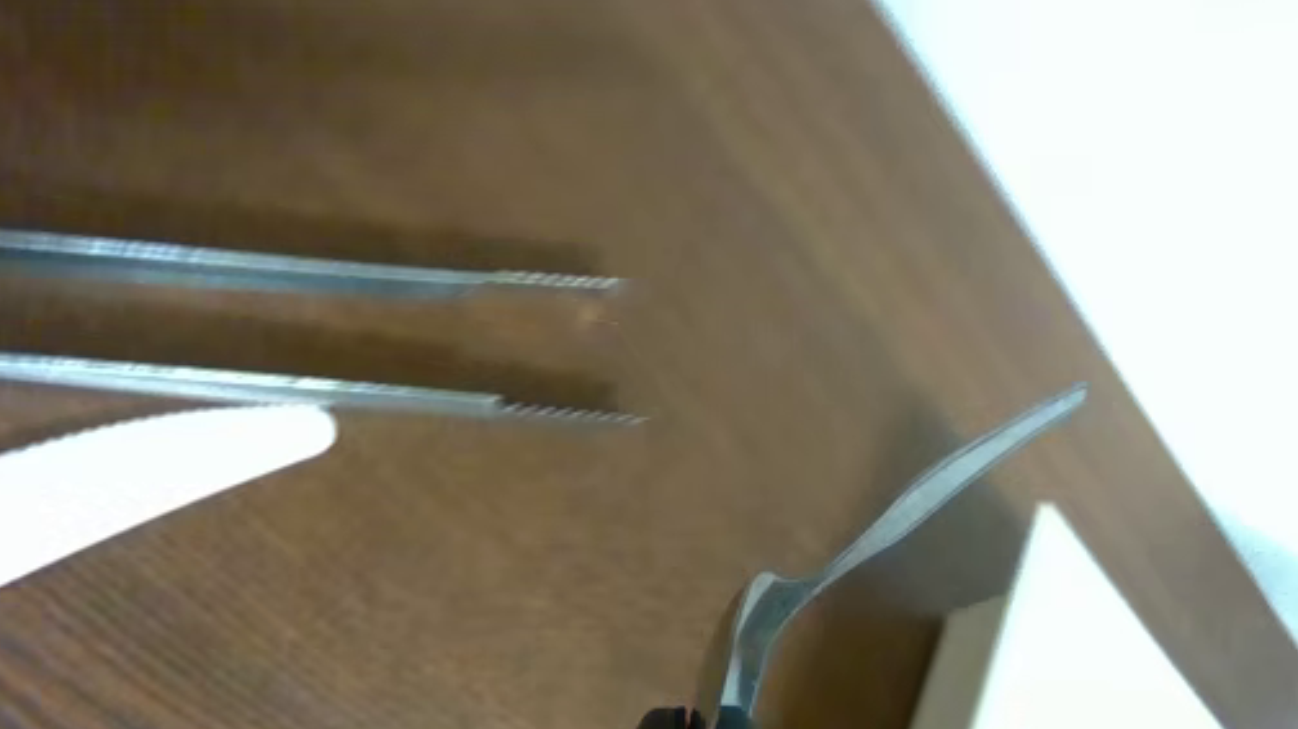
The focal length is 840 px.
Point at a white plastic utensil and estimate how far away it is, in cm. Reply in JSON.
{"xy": [27, 506], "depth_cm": 15.9}
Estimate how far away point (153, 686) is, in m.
0.171
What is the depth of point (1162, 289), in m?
0.433
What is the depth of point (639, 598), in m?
0.248
